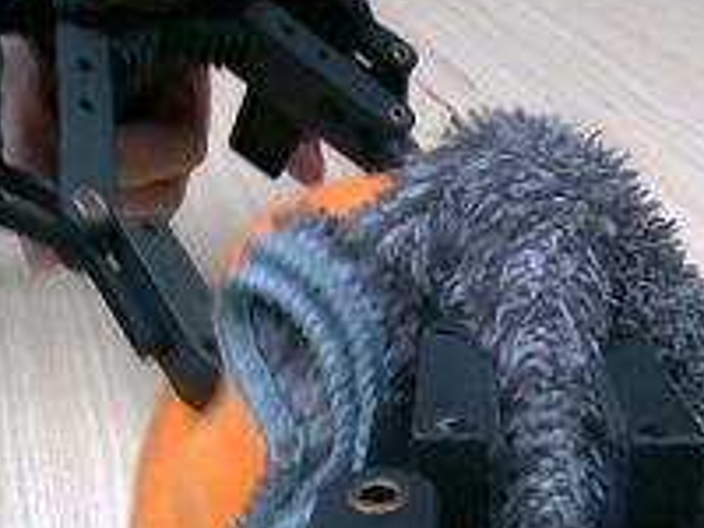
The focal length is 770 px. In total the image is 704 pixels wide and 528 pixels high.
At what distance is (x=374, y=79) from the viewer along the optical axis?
0.200 m

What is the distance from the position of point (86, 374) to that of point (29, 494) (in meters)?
0.051

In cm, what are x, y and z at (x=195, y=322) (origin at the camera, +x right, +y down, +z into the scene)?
(-2.8, 1.1, 14.5)

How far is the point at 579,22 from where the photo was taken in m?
0.483

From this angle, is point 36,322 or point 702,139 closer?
point 36,322

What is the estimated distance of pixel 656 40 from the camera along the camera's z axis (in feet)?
1.498

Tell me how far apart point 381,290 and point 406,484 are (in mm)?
39

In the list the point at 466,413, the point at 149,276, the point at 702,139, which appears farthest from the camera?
the point at 702,139

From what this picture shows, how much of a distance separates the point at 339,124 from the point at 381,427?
0.120 meters

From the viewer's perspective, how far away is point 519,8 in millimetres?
505

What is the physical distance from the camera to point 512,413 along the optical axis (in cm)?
8.4

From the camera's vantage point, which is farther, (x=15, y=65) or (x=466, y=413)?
(x=15, y=65)

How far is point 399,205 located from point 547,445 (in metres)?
0.048

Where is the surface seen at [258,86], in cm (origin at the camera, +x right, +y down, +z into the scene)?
(-2.3, -4.5, 20.1)

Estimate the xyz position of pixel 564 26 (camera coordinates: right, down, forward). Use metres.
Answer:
(0.135, -0.150, 0.481)

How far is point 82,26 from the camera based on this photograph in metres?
0.174

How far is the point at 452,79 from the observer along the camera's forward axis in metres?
0.438

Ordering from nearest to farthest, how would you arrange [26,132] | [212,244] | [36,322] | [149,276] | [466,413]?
[466,413] < [149,276] < [26,132] < [36,322] < [212,244]

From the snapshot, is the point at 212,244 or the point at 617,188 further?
the point at 212,244

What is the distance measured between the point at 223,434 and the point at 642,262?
7.0 centimetres

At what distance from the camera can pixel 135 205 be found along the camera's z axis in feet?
0.739

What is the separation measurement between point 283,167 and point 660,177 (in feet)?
0.657

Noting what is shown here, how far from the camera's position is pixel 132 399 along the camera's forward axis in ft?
0.903
